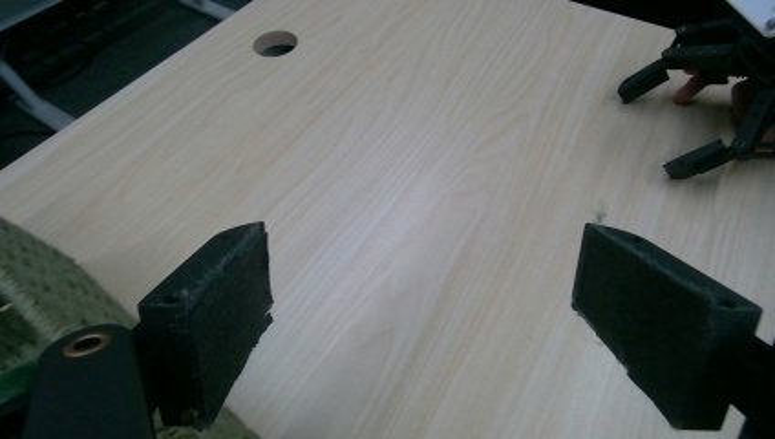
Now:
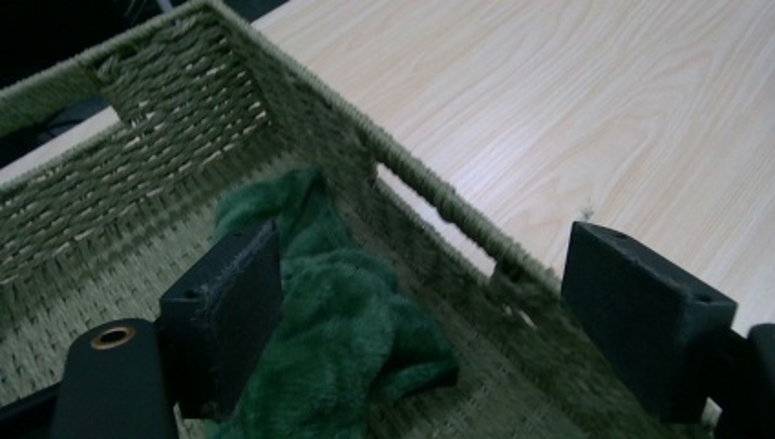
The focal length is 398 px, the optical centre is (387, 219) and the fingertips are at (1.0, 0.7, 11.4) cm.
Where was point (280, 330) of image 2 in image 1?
out of view
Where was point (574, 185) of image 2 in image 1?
[407, 284]
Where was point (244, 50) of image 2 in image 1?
out of view
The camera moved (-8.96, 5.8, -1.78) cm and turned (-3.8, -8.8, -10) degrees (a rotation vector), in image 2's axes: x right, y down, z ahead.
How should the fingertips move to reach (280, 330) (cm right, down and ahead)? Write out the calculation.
Match in image 1: out of view, so can't triangulate
Estimated depth ~ 20.1 cm
Right of the camera = (x - centre x) * depth / focal length = (280 - 387) * 20.1 / 398 = -5.4 cm
Down from the camera = (y - centre y) * depth / focal length = (330 - 219) * 20.1 / 398 = 5.6 cm
Offset = (right, down, depth) - fingertips = (-5.4, 5.6, 20.1) - (1.0, 0.7, 11.4) = (-6.4, 4.9, 8.7) cm
Would the fingertips close on that exact spot? no
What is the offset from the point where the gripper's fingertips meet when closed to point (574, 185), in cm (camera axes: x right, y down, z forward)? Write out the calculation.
Match in image 1: (407, 284)
Lens distortion: small
Without the rotation = (407, 284) rotated by (3.8, 8.8, 10) degrees = (459, 266)
Disparity in x = 459 - 574 = -115 px
Pixels from centre = 459 - 387 = 72 px
Depth = (focal length * move right - pixels from centre * move ahead) / disparity = (398 * (-8.96) - 72 * (-1.78)) / (-115) = (-3566.08 - (-128.16)) / (-115) = -3437.92 / (-115) = 29.9 cm
Right of the camera = (x - centre x) * depth / focal length = (574 - 387) * 29.9 / 398 = 14.0 cm
Down from the camera = (y - centre y) * depth / focal length = (185 - 219) * 29.9 / 398 = -2.6 cm
Offset = (right, down, depth) - fingertips = (14.0, -2.6, 29.9) - (1.0, 0.7, 11.4) = (13.0, -3.3, 18.5) cm
Would the fingertips close on that exact spot? no
